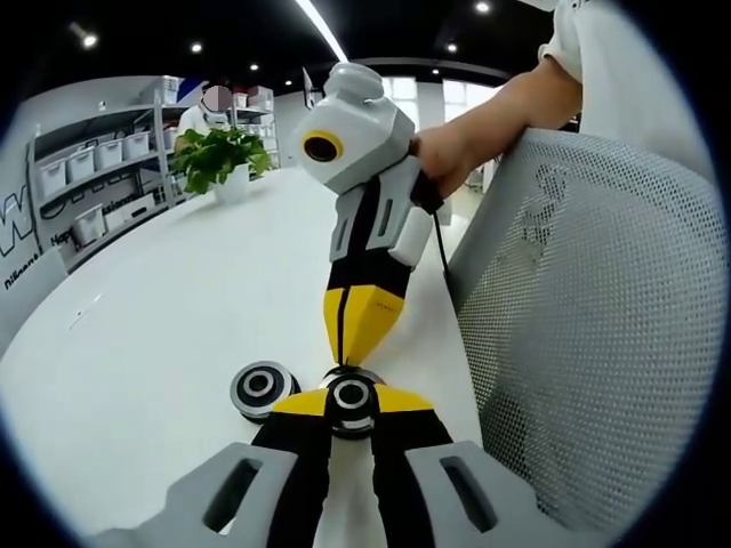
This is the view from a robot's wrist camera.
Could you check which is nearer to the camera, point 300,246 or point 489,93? Point 300,246 is closer.
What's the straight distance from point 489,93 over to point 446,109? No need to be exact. Best guess: 1318 mm.
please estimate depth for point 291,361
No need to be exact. 168 mm from the camera.
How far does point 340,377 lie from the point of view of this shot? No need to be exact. Roughly 134 mm.
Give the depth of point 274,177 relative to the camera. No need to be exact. 1256 mm from the camera.
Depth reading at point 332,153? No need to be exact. Roughly 142 mm.
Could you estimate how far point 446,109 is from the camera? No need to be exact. Roughly 4354 mm.
